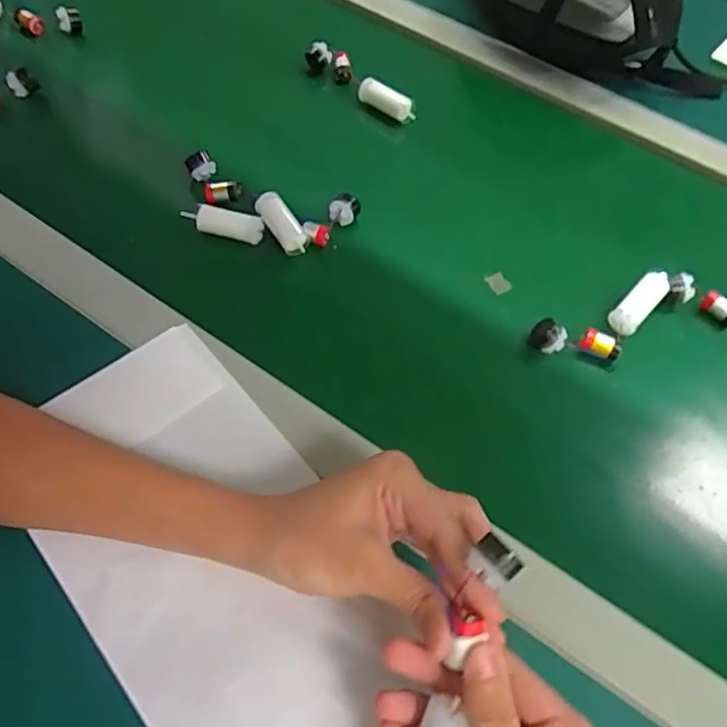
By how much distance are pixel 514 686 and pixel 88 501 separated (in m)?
0.235

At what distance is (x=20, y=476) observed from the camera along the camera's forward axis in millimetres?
344

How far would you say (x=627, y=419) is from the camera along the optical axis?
474 millimetres

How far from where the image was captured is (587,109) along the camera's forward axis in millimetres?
647

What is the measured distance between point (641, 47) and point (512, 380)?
36.0cm

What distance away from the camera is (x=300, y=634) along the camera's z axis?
35.8 cm

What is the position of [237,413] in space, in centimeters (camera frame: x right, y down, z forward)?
(-8.3, 3.3, 42.7)

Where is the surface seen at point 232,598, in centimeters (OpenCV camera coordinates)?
(-7.4, 13.3, 36.7)

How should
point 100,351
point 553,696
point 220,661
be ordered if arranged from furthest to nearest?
point 100,351 > point 220,661 > point 553,696

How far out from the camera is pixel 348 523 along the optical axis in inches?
12.65

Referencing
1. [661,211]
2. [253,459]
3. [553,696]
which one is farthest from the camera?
[661,211]

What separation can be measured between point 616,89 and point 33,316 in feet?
1.920

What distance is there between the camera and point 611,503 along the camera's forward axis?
48.1 cm

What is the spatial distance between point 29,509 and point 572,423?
36.4 centimetres

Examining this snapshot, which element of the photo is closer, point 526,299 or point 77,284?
point 77,284

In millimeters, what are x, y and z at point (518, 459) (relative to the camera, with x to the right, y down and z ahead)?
(120, 74, 499)

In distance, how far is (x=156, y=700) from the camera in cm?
33.9

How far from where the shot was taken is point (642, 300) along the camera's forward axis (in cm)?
48.4

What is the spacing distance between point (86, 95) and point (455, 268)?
1.368ft

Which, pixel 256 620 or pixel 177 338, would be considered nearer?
pixel 256 620

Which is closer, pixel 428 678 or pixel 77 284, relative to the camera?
pixel 428 678

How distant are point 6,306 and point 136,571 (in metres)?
0.225

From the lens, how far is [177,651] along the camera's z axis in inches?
13.84
